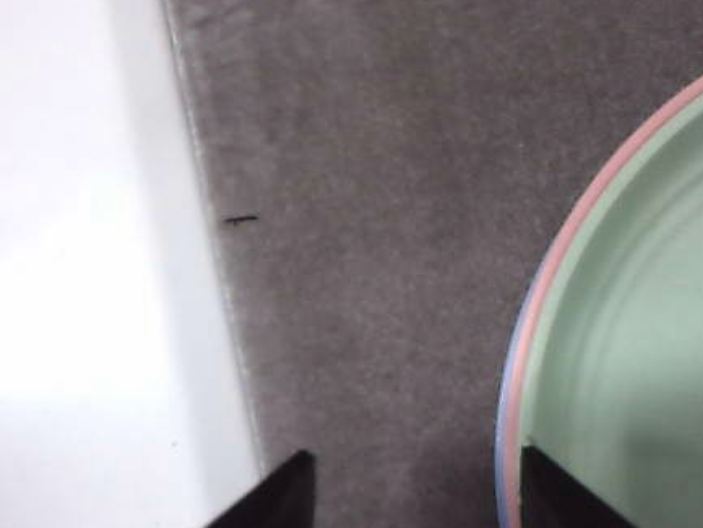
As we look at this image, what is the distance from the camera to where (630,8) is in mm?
198

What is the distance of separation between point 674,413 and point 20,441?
0.535 feet

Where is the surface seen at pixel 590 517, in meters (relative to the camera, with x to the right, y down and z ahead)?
(0.031, 0.033, 0.091)

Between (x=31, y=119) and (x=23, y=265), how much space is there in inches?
1.51

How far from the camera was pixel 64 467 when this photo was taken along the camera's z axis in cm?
18.8

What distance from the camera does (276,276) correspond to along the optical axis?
19.3cm

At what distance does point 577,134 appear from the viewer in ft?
0.636

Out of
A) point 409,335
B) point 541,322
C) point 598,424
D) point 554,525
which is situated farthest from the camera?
point 409,335

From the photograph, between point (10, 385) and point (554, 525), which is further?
point (10, 385)

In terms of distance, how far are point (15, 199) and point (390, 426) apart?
0.113m

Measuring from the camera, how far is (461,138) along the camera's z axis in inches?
7.70

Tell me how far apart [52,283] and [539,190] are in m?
0.128

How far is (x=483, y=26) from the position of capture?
0.655ft

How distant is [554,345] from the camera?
5.98 inches

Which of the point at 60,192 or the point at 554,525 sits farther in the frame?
the point at 60,192

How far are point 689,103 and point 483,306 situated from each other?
0.069 metres

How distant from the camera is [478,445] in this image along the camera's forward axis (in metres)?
0.184

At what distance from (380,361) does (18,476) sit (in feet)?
0.309

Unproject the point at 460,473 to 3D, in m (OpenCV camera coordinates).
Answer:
(0.028, 0.054, 0.183)

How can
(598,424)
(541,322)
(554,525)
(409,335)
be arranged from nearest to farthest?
(554,525)
(541,322)
(598,424)
(409,335)

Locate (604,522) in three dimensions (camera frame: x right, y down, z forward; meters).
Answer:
(0.032, 0.033, 0.090)

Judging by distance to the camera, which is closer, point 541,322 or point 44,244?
point 541,322

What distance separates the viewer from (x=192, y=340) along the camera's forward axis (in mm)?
191
